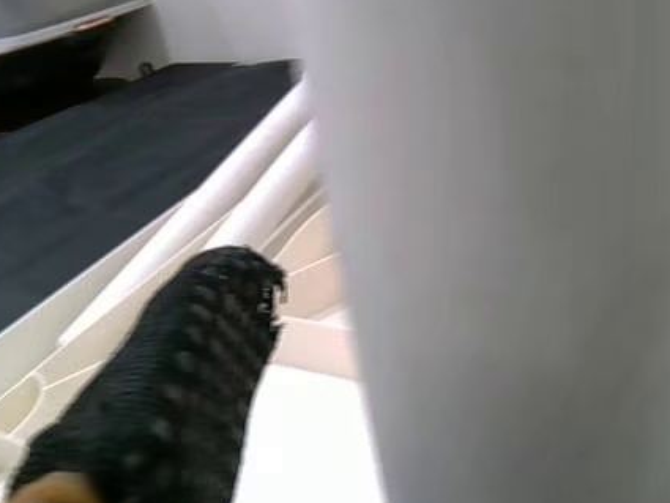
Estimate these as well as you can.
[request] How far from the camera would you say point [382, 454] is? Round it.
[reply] Depth: 7cm.
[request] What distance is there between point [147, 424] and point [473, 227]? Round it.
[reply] About 4cm apart.
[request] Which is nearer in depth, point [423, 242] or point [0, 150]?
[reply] Point [423, 242] is nearer.
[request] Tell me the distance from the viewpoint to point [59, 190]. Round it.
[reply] I'd say 59cm.
